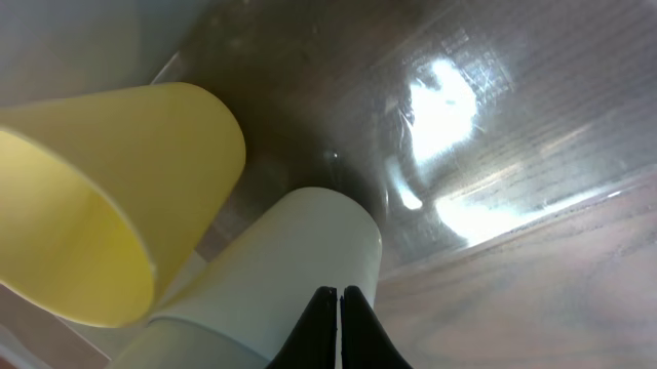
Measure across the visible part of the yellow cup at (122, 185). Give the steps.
Physical size ≈ 7.8 cm
Edges: (122, 90), (122, 324)
Size in the image = 324 - 90 = 234 px
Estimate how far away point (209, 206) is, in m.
0.123
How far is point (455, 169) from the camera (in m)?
0.150
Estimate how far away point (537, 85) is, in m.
0.126
